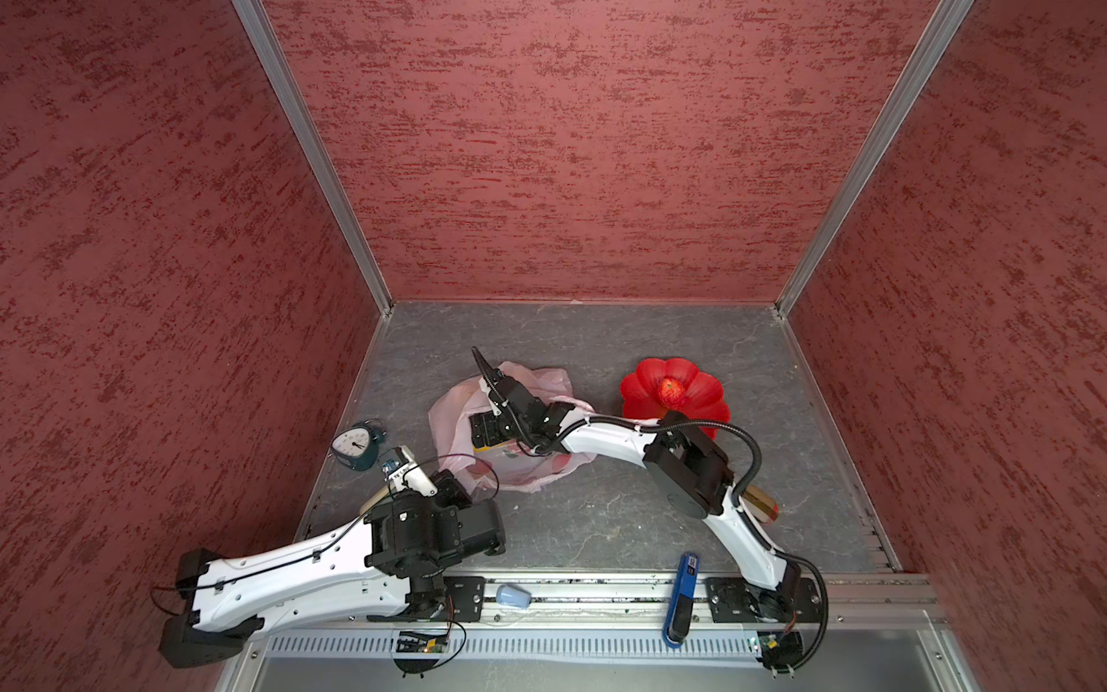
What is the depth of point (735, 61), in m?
0.78
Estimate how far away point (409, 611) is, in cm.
65.8
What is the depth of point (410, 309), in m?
1.23
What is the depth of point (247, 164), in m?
0.73
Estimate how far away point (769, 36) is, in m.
0.75
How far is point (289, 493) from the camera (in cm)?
84.9
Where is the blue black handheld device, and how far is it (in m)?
(678, 620), 0.694 m
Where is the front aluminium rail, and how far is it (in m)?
(558, 601), 0.767 m
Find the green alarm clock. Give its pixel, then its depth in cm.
(356, 446), 90.3 cm
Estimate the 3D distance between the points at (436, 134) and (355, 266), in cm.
44.1
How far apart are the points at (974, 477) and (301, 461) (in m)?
1.25
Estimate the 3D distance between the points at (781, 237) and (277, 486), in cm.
129.2
